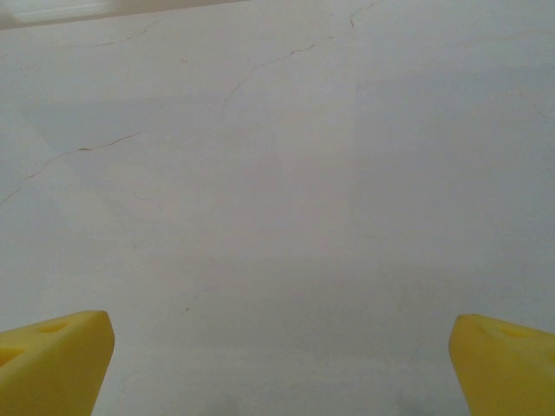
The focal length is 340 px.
**Question:** Camera-to-spot at (71, 99) range?
**Answer:** The distance between the lens and the spot at (71, 99) is 30.1cm.

**Question:** Which one is more in the foreground, the spot at (344, 116) or the spot at (336, 47)?
**Answer:** Comparing how far the spot at (344, 116) and the spot at (336, 47) are from the camera, the nearer is the spot at (344, 116).

**Question:** Say the depth of the spot at (310, 263).
**Answer:** The camera sees the spot at (310, 263) at a depth of 17.0cm.

